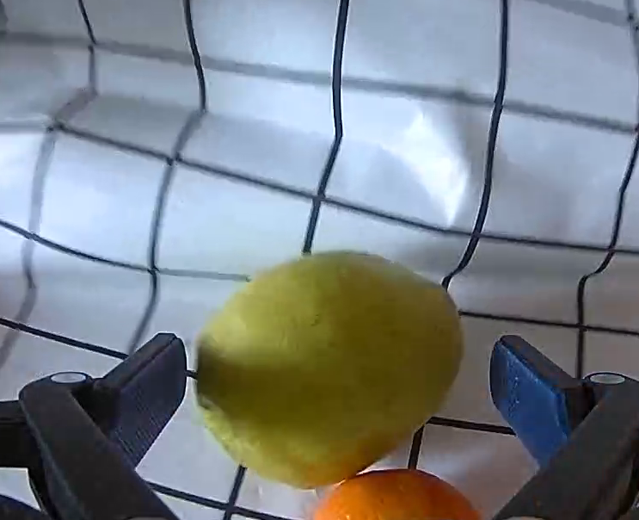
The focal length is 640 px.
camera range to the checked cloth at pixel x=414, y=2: 174 mm
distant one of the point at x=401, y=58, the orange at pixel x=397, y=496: the point at x=401, y=58
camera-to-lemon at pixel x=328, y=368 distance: 141 mm
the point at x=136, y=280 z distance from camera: 211 mm
